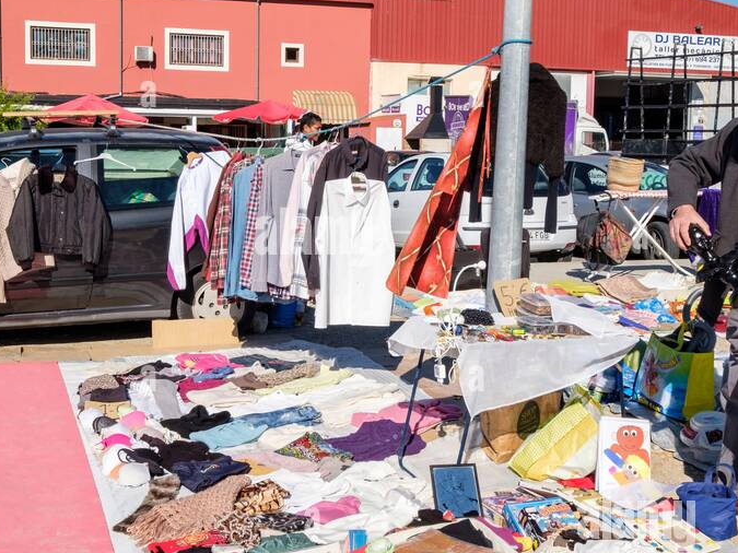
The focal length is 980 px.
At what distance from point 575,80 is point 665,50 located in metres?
3.11

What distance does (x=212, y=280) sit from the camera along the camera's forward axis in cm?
814

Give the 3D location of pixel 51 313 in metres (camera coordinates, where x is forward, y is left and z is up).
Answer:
(8.61, 2.84, -0.33)

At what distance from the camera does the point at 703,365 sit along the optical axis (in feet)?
22.3

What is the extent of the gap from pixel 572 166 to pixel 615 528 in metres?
11.3

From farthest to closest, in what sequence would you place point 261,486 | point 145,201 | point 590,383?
1. point 145,201
2. point 590,383
3. point 261,486

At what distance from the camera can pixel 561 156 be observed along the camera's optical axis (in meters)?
6.69

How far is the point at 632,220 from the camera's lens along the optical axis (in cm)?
1449

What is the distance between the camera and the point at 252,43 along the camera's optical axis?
98.4ft

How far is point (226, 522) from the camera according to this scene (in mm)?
4967

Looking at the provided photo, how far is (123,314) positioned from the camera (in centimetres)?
890

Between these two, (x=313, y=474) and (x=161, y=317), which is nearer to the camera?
(x=313, y=474)

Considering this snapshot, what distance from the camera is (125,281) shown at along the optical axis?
8817 millimetres

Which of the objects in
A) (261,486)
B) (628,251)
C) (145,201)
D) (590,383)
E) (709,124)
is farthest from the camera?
(709,124)

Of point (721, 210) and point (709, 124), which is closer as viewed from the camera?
point (721, 210)

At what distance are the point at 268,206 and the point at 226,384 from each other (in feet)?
4.76

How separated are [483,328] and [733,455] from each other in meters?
1.51

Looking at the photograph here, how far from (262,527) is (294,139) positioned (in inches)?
140

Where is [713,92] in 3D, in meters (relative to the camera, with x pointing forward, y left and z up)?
(30.39, -10.41, 5.58)

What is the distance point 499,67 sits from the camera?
23.4 feet

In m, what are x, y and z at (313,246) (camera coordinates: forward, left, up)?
(7.09, 0.41, 0.22)

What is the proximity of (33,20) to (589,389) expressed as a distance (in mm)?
24786
